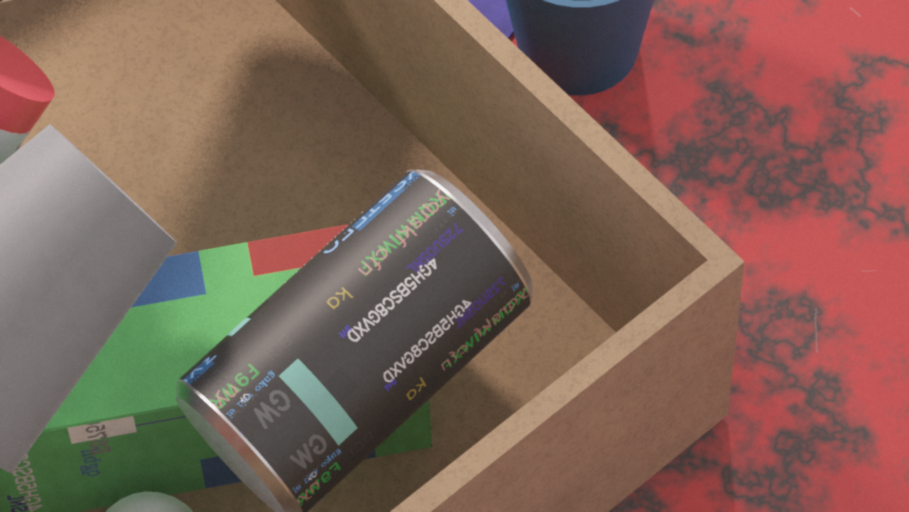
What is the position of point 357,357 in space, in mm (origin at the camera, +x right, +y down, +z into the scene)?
(-34, 35, 1197)

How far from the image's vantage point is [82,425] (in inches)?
49.15

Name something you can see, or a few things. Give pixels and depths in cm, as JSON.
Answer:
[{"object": "can", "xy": [356, 341], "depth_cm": 119.7}]

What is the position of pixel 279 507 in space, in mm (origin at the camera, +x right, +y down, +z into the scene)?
(-62, 89, 1211)

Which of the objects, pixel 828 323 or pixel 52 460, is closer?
pixel 52 460

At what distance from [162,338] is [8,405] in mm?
98

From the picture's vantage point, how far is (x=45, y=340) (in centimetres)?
118.0

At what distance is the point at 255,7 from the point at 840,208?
0.257 meters

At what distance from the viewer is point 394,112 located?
1391mm

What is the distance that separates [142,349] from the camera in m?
1.262

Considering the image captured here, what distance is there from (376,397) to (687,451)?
6.70 inches

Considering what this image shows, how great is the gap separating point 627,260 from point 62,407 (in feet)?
0.717

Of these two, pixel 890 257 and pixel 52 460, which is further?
pixel 890 257

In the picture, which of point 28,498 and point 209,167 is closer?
point 28,498

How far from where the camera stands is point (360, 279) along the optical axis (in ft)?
3.949

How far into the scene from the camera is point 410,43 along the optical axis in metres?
1.329

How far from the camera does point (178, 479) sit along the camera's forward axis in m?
1.301

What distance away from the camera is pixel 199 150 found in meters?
1.388
